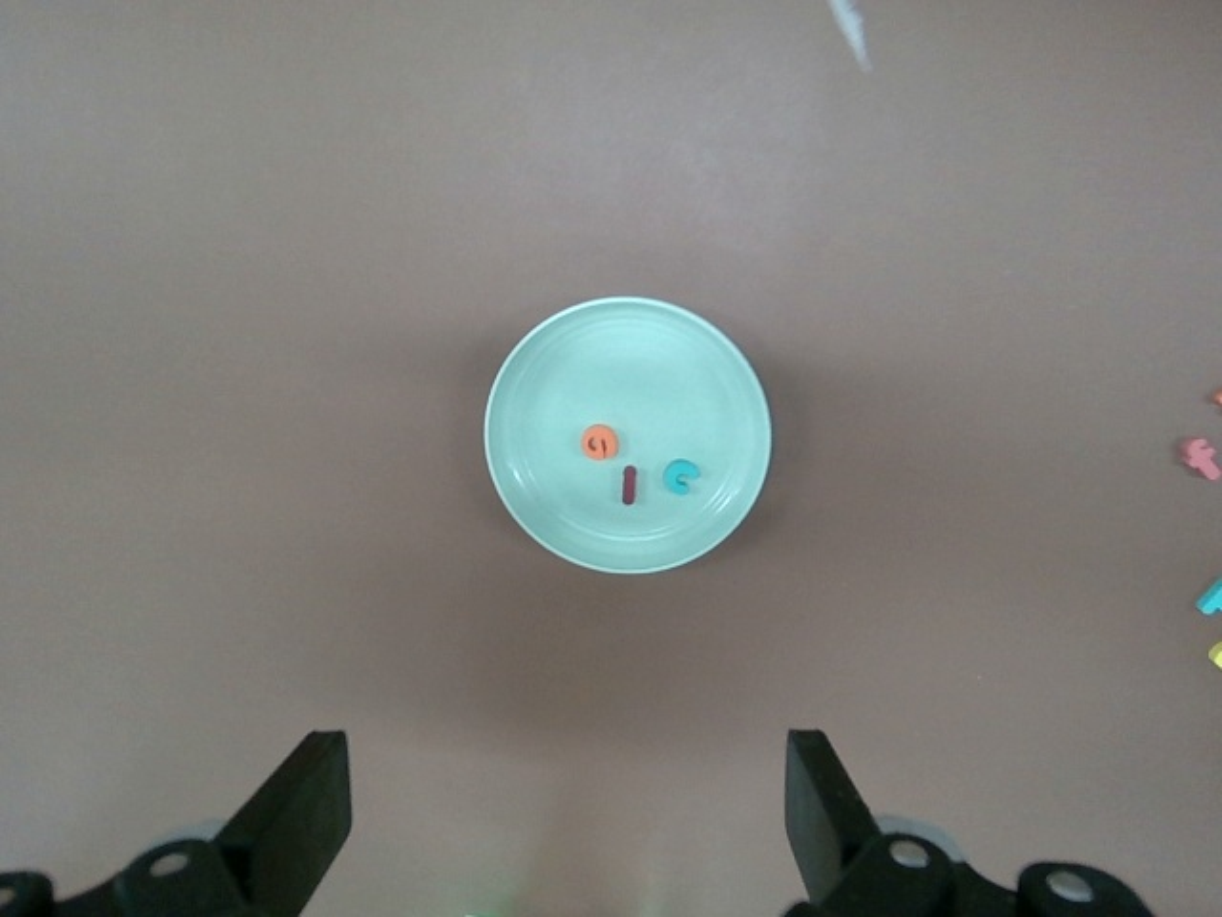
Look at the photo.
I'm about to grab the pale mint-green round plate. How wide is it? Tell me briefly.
Best guess: 197 millimeters.
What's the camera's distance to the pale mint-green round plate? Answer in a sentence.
Its depth is about 517 millimeters.
